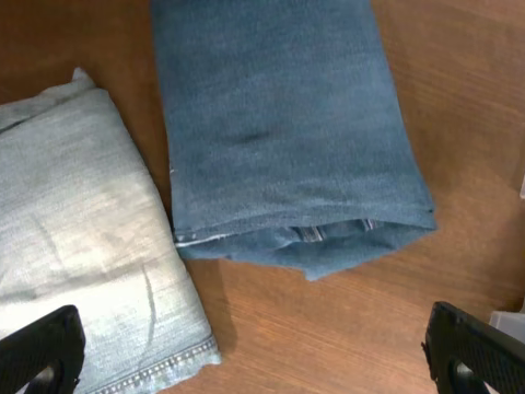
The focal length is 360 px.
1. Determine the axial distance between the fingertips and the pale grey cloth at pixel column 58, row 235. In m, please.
about 0.154 m
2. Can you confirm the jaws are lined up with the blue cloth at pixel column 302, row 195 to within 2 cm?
no
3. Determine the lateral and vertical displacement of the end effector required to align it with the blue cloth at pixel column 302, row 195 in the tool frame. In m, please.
right 0.032 m and down 0.036 m
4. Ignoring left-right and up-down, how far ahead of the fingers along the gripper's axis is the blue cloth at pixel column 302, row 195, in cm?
about 15.6 cm
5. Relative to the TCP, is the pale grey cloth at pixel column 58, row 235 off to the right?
no
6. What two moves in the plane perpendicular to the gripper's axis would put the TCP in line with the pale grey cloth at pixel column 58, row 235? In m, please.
left 0.149 m and down 0.070 m
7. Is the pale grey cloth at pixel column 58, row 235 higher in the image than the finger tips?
yes
